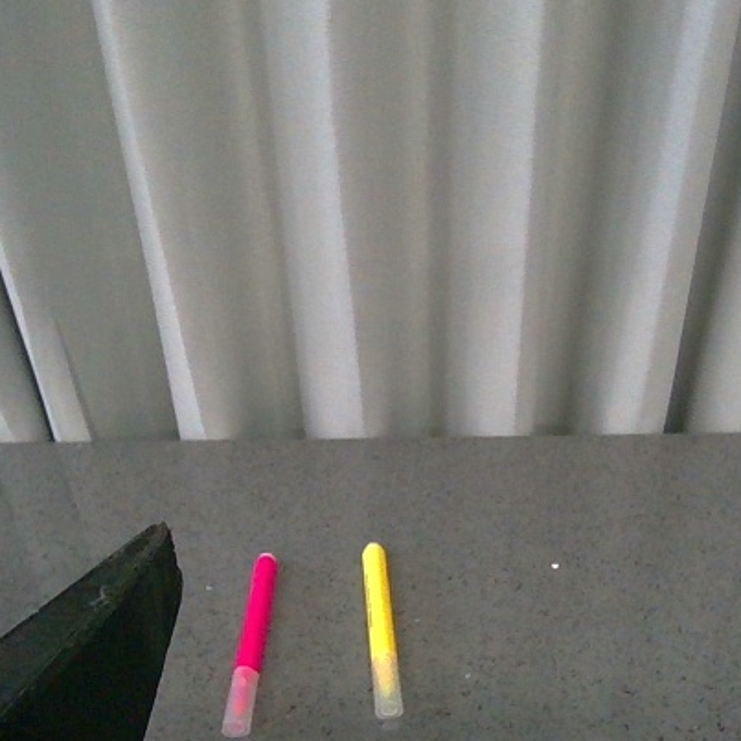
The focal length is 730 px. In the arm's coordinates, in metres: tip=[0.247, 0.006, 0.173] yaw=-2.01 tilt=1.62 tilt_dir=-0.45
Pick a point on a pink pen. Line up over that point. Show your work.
Pink pen: pixel (249, 661)
Where the gripper would land: below the picture
Offset right in the picture ≈ -0.109 m
Offset up in the picture ≈ 0.230 m
Picture right, in the arm's axes = (cos(yaw), sin(yaw)) = (cos(-2.01), sin(-2.01)) = (-0.425, -0.905)
Picture up, in the arm's axes = (-sin(yaw), cos(yaw)) = (0.905, -0.425)
Move = offset right × picture right + offset up × picture up = -0.109 × (-0.425, -0.905) + 0.230 × (0.905, -0.425) = (0.254, 0.001) m
Target = tip + move = (0.247, 0.006) + (0.254, 0.001) = (0.501, 0.007) m
Distance to move = √(0.254² + 0.001²) = 0.254 m
Lined up to begin with (within 0.02 m)? 0.254 ≥ 0.02, so no
